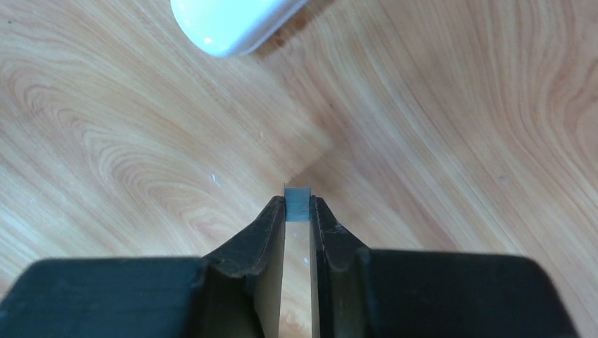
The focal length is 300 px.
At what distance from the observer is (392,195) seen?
6.15 inches

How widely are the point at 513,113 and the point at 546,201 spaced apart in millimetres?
54

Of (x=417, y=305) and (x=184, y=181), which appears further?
(x=184, y=181)

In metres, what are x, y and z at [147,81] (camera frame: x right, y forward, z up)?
(-0.069, 0.139, 0.040)

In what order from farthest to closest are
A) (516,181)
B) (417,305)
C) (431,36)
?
(516,181)
(431,36)
(417,305)

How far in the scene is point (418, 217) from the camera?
0.161 meters

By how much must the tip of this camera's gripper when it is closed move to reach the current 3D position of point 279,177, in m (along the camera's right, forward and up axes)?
(-0.002, 0.005, 0.013)

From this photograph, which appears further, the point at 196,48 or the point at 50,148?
the point at 50,148

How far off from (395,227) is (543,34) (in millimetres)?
108

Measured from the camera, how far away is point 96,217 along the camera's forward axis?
16.7cm

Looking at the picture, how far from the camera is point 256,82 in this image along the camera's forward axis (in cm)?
13.7

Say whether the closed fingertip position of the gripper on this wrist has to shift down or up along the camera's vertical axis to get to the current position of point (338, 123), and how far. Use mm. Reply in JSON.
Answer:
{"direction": "up", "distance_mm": 39}

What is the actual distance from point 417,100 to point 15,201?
218mm

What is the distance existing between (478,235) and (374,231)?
0.186 feet

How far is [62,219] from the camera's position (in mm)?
168

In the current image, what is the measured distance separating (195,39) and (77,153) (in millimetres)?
103

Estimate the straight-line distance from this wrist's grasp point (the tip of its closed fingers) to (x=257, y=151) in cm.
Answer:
2.9

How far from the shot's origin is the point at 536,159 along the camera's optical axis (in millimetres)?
147

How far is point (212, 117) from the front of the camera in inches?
5.67

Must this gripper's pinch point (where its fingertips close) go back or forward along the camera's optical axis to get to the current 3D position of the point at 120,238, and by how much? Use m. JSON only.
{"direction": "forward", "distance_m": 0.022}

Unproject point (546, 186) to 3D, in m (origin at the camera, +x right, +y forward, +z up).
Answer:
(0.127, 0.152, -0.010)

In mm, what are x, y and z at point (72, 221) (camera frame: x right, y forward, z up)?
(-126, 169, -31)

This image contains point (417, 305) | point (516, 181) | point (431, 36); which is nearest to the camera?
point (417, 305)

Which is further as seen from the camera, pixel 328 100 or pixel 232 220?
pixel 232 220

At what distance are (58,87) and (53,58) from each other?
13 mm

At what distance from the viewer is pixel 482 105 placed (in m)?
0.138

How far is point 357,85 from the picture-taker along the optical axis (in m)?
0.136
